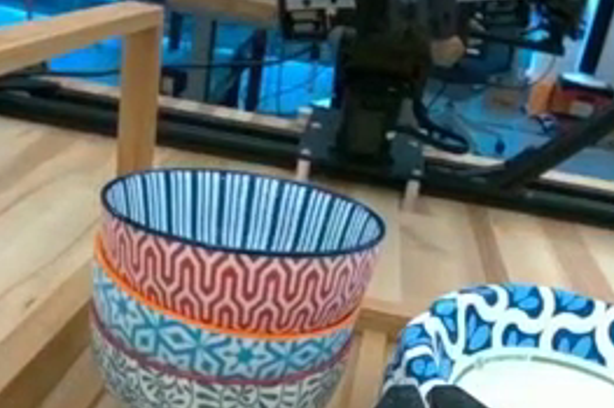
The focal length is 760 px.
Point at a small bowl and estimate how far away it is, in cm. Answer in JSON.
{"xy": [260, 227], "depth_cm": 36.8}
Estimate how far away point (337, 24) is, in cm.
59.3
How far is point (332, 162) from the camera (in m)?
0.73
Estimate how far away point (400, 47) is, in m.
0.59
